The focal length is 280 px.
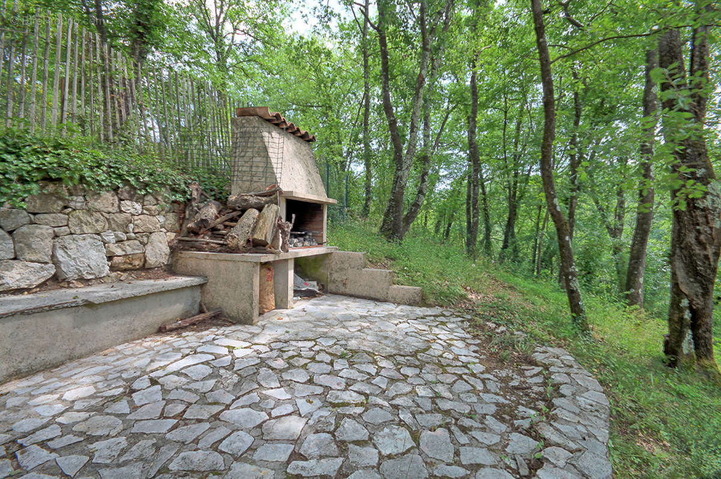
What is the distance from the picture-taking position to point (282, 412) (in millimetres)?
2012

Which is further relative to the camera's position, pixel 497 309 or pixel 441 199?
pixel 441 199

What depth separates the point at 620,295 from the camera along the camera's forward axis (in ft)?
24.8

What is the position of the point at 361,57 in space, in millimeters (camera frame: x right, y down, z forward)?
(38, -7710, 11734)

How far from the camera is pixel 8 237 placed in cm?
256

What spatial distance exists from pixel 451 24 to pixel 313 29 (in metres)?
3.93

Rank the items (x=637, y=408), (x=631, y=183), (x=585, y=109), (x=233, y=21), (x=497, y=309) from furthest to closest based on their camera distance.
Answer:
(x=233, y=21)
(x=585, y=109)
(x=497, y=309)
(x=631, y=183)
(x=637, y=408)

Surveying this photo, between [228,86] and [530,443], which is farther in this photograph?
[228,86]

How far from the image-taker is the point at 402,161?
754cm

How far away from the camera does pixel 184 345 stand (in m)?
3.00

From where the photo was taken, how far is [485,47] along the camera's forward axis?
8.77 metres

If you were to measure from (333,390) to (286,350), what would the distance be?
0.89 metres

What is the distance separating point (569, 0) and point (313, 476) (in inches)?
290

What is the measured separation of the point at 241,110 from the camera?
4648 mm

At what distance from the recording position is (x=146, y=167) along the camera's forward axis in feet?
12.3

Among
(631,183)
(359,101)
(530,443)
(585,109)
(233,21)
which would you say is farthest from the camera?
(359,101)

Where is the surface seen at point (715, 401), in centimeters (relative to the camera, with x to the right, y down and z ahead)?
(329, 150, 256)

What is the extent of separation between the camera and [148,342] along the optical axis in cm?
307

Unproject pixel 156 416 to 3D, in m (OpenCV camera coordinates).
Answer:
(-1.40, 1.22, 1.90)

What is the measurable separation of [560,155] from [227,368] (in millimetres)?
10776

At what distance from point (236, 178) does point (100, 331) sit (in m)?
2.71

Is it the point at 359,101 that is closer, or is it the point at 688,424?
the point at 688,424

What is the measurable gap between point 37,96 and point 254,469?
4.58 metres
